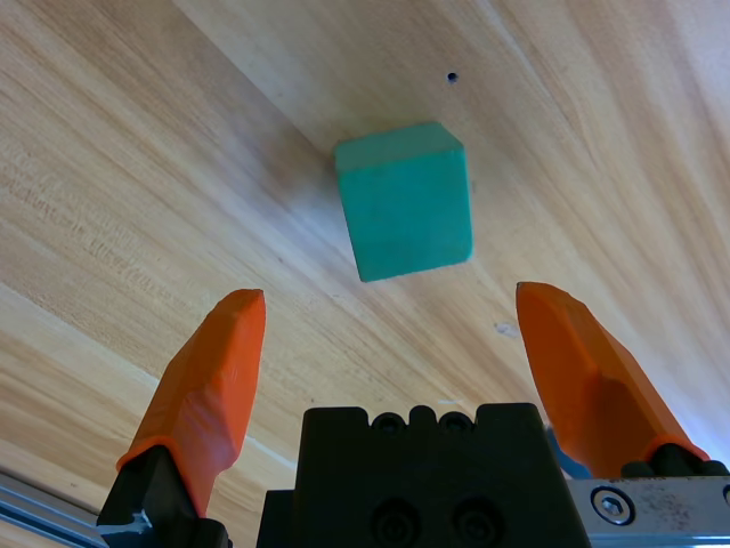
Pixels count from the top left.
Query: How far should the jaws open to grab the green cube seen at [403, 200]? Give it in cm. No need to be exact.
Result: ~4cm
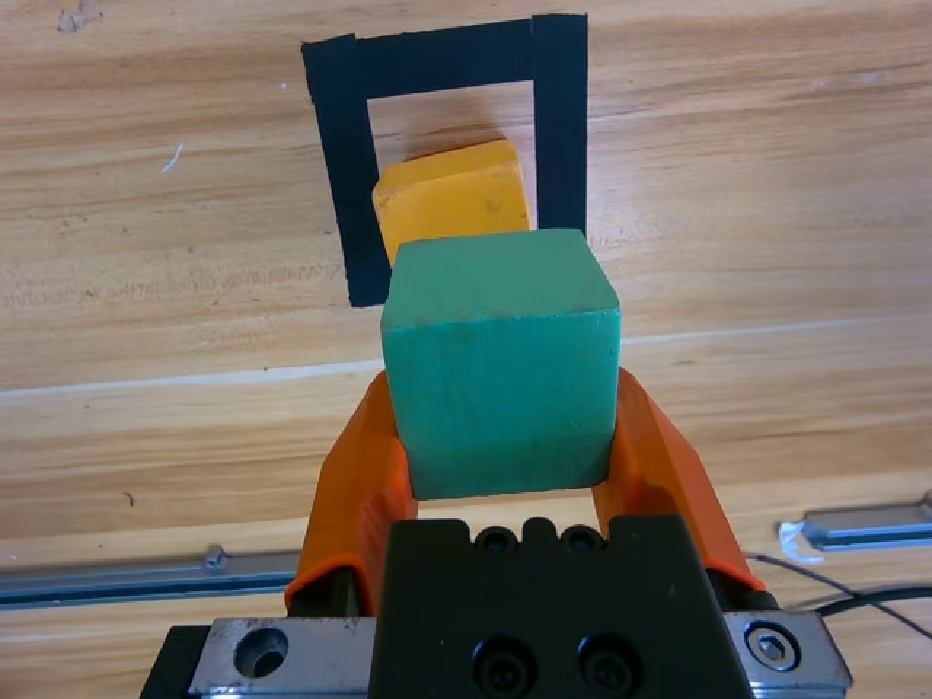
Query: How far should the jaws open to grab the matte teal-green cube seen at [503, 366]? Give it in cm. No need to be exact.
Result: ~4cm
